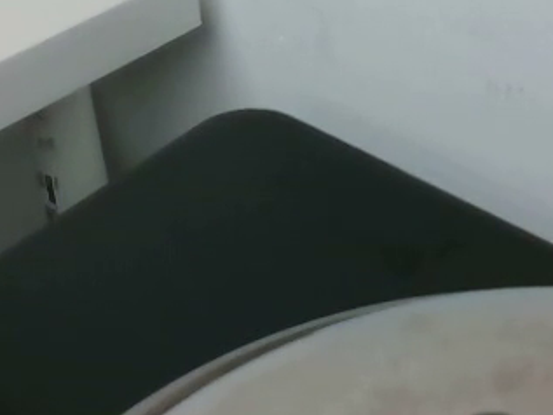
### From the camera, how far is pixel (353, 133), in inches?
19.4 inches

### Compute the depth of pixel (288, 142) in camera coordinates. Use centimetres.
46.0 centimetres

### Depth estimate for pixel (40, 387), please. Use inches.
13.9 inches

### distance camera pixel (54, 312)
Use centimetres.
38.1 centimetres

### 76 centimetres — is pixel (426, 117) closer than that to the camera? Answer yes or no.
yes

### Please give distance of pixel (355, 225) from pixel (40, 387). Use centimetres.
13.6 centimetres

